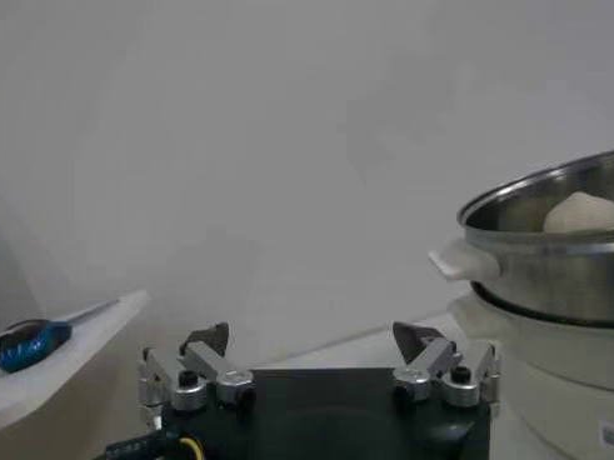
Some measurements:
Question: Can you tell me which is farther away, the spot at pixel x=283, y=233 or the spot at pixel x=592, y=173?
Answer: spot at pixel x=283, y=233

Question: How much distance separates the camera from the spot at pixel x=174, y=303, in millimeters? No need to be exact. Digits only.
Answer: 727

Question: Does the gap between the lens and the spot at pixel x=283, y=56 exceed 400 millimetres?
Answer: Yes

Question: Give me the range from the camera to the spot at pixel x=241, y=211. I need it in millimeters. No need to be exact. Digits only.
Answer: 701

Question: Report the depth value at the spot at pixel x=313, y=93. I need it in millimeters. No need to be exact. Digits only.
Answer: 671

Question: For this image, determine the depth of the spot at pixel x=14, y=249. I need it in millimeters. No need to be exact. Digits only.
Answer: 712

